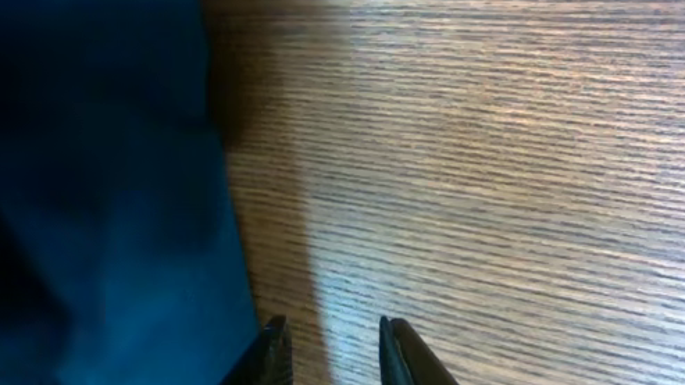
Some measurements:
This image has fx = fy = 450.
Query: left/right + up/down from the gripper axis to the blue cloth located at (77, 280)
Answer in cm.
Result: 9.4 left, then 2.8 down
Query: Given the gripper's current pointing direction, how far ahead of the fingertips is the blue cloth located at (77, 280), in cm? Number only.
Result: 5.4
